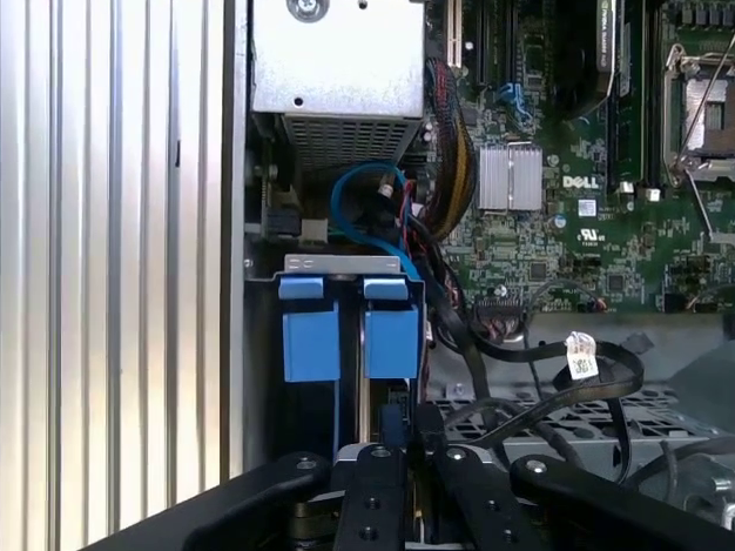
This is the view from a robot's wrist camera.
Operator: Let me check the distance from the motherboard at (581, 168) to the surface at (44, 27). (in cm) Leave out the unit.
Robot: 38.3
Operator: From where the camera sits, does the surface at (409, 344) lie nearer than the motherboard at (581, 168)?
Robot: yes
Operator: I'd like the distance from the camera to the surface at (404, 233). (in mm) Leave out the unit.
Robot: 224
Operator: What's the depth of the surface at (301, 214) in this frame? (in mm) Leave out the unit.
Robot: 195
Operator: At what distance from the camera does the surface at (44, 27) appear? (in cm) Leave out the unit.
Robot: 31.7
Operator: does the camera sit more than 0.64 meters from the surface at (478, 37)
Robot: no
